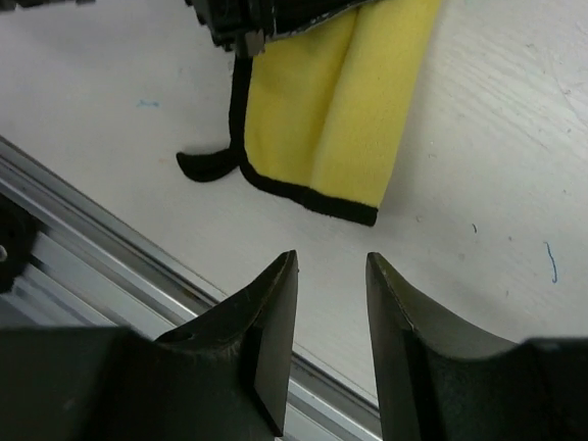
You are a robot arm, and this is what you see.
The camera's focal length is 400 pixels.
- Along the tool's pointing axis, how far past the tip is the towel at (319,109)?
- The towel at (319,109) is 3.8 in ahead.
